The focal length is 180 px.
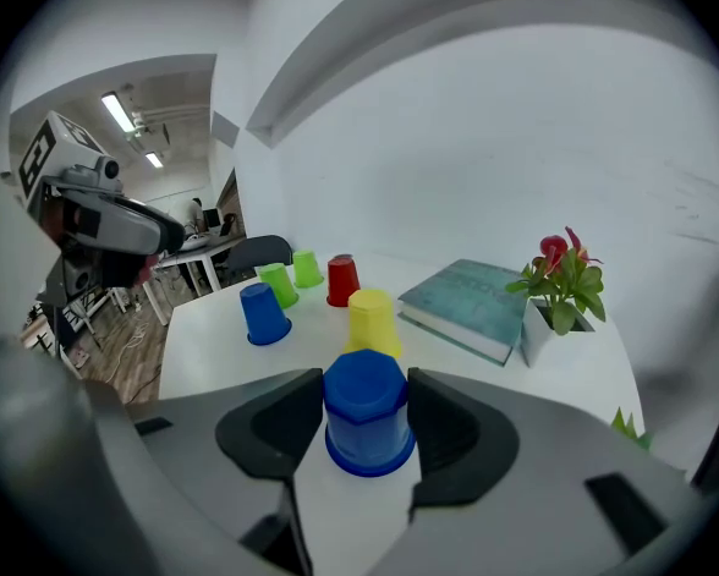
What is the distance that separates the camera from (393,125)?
38.8 cm

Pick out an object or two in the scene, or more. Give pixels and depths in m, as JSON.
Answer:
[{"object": "white table", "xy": [213, 343], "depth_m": 0.265}]

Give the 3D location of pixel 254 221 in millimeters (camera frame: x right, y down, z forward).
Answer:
(-679, -422, 1069)

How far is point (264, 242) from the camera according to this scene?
1060 mm

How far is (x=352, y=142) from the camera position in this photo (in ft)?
1.653

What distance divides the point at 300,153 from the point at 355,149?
1.289ft

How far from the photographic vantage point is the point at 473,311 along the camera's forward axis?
0.746 feet

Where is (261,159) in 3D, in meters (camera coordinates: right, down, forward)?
(-0.617, -0.790, 0.930)

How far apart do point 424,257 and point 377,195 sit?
0.787 ft

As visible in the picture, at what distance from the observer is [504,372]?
16.9 centimetres

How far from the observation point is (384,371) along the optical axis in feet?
0.329

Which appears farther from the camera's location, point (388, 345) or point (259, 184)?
point (259, 184)

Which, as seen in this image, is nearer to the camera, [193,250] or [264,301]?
[264,301]

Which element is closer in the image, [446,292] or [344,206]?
[446,292]

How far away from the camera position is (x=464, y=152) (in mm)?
307

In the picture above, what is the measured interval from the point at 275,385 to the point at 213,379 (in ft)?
0.728

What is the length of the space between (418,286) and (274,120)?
4.001ft

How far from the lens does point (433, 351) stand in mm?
219
